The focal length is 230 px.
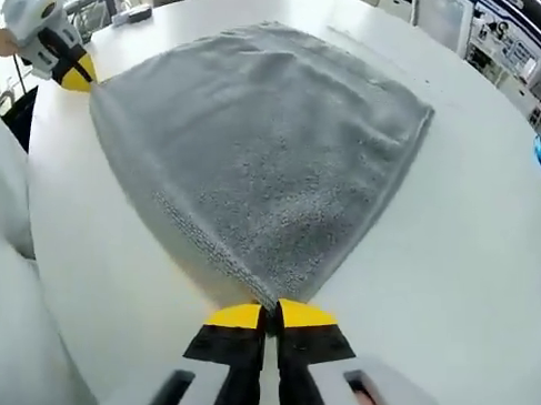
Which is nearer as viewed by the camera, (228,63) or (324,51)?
(228,63)

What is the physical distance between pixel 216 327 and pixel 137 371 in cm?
8.4

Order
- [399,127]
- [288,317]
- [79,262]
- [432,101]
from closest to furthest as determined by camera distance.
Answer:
[288,317] < [79,262] < [399,127] < [432,101]

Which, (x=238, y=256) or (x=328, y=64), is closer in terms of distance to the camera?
(x=238, y=256)

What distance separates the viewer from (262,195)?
0.531 ft

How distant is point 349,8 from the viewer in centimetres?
54.9

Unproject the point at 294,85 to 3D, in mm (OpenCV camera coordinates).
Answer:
(27, -126, 231)

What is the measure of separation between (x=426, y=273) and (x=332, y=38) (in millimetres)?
412

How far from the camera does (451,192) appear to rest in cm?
19.2

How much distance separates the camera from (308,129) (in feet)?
0.653

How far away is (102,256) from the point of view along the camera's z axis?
0.440 ft

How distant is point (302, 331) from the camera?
0.275 ft

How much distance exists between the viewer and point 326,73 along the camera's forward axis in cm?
25.5

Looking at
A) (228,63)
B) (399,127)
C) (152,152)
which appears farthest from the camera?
(228,63)

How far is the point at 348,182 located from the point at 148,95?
22.0cm

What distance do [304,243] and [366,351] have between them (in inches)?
3.36

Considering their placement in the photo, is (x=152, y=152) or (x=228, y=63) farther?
(x=228, y=63)

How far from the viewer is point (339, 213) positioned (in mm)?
161

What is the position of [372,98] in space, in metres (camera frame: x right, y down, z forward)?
(0.123, -0.123, 0.241)

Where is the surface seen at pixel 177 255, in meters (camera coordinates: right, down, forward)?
(-0.060, 0.035, 0.141)

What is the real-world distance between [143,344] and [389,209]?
0.667ft

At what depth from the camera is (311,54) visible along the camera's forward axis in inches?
11.07
